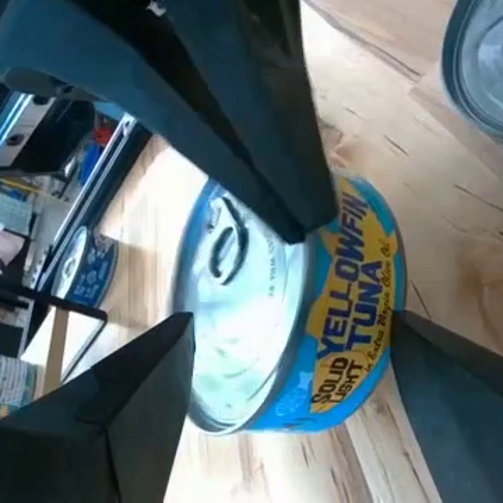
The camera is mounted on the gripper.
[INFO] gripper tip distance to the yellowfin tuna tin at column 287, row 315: 1.7 centimeters
